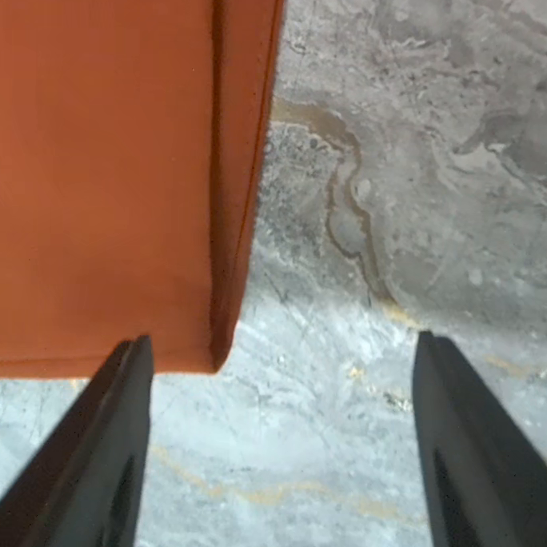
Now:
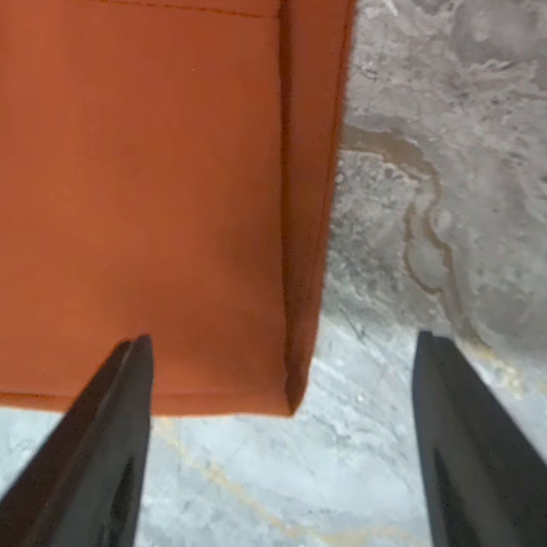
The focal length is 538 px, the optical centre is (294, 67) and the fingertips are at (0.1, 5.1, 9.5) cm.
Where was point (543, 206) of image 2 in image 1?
[453, 176]
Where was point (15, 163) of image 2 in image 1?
out of view
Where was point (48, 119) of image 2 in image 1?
out of view
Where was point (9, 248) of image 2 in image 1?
out of view
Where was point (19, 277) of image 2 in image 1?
out of view
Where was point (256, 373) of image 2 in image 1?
[182, 335]
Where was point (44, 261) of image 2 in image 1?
out of view
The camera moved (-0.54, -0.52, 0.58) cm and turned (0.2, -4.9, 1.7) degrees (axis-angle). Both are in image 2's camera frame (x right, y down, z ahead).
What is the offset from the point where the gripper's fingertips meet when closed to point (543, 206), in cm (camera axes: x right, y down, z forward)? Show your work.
Same point in image 1: (453, 176)
Lens distortion: small
Without the rotation = (453, 176) rotated by (-0.2, 4.9, -1.7) degrees = (508, 176)
Parallax in x = 508 − 543 = -35 px
Pixels from centre = 508 − 294 = 214 px
Depth = (focal length × move right − pixels from centre × move ahead) / parallax = (538 × (-0.54) − 214 × 0.58) / (-35) = (-290.52 − 124.12) / (-35) = -414.64 / (-35) = 11.8 cm
Right of the camera ≈ 5.5 cm
Down from the camera ≈ 2.9 cm
Offset = (right, down, depth) − fingertips = (5.5, 2.9, 11.8) − (0.1, 5.1, 9.5) = (5.4, -2.2, 2.3) cm
If I closed now, would that point be between the fingertips? no
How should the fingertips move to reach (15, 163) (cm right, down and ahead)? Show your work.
Same point in image 1: out of view, so can't triangulate
Depth ≈ 12.6 cm
Right of the camera ≈ -6.5 cm
Down from the camera ≈ 2.1 cm
Offset = (right, down, depth) − fingertips = (-6.5, 2.1, 12.6) − (0.1, 5.1, 9.5) = (-6.6, -3.0, 3.1) cm
If I closed now, would that point be between the fingertips? no
